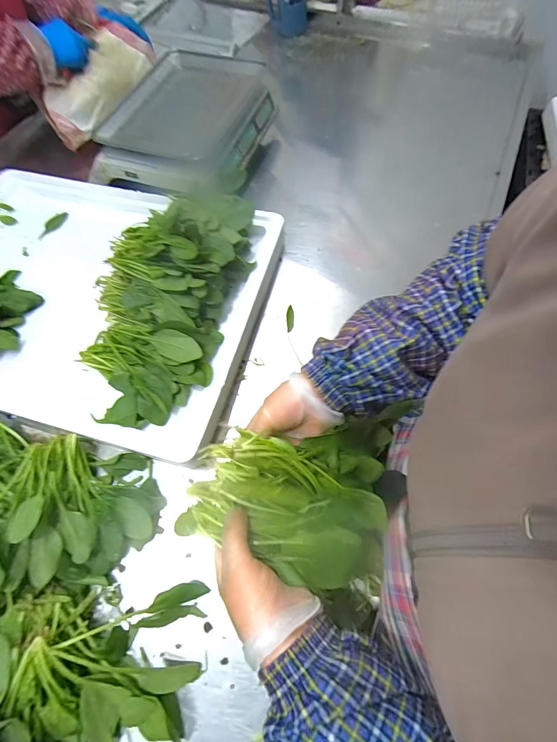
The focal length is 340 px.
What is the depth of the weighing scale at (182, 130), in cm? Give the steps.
Edge pixels: (98, 130), (267, 130)
Actual size ≈ 33.2 cm
Size in pixels = 267 - 98 = 169 px
Distance from the camera = focal length * actual size / size in pixels = 340 * 33.2 / 169 = 66.8 cm
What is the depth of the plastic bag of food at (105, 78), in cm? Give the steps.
Edge pixels: (135, 34), (54, 130)
Actual size ≈ 27.4 cm
Size in pixels = sqrt((135 - 54)^2 + (130 - 34)^2) = 126 px
Distance from the camera = focal length * actual size / size in pixels = 340 * 27.4 / 126 = 73.9 cm
